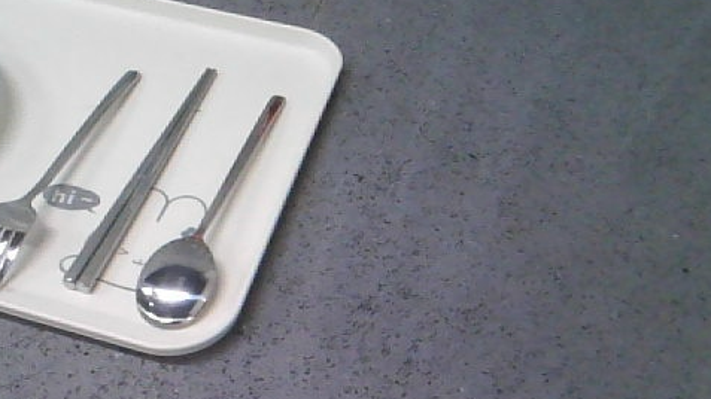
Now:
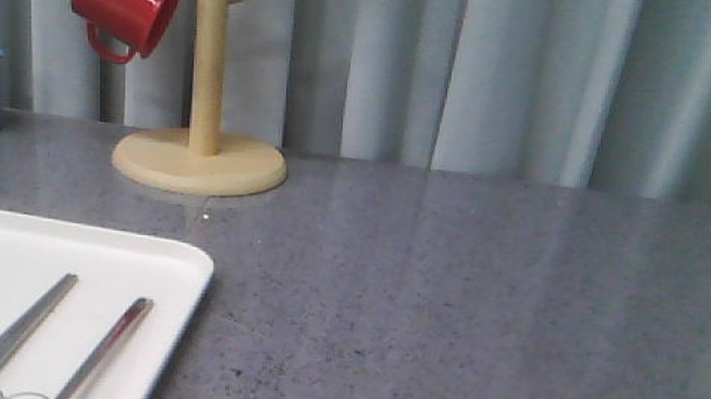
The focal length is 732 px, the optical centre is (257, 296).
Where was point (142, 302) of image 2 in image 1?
[276, 101]
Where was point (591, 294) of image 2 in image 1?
out of view
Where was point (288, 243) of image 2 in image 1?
[418, 22]
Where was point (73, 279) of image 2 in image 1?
[213, 74]
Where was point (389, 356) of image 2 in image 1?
[502, 161]
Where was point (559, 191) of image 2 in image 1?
out of view
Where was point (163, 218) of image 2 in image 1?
out of view
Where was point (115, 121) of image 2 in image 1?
out of view
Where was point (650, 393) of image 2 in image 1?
out of view
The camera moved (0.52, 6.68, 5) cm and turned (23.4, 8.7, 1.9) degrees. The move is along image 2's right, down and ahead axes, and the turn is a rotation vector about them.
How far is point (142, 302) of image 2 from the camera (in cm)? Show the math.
Same point in image 1: (276, 101)
Lens distortion: small
Corrected for the turn = (276, 101) rotated by (-23.4, -8.7, -1.9) degrees = (162, 407)
Shift in y = 407 - 302 = 105 px
Pixels from centre = 407 - 296 = 111 px
Depth = (focal length × move down - pixels from centre × move ahead) / shift = (732 × 6.68 - 111 × 5) / 105 = (4889.76 - 555) / 105 = 4334.76 / 105 = 41.3 cm
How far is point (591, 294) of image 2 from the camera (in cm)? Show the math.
Same point in image 1: out of view, so can't triangulate
Estimated depth ≈ 48.8 cm
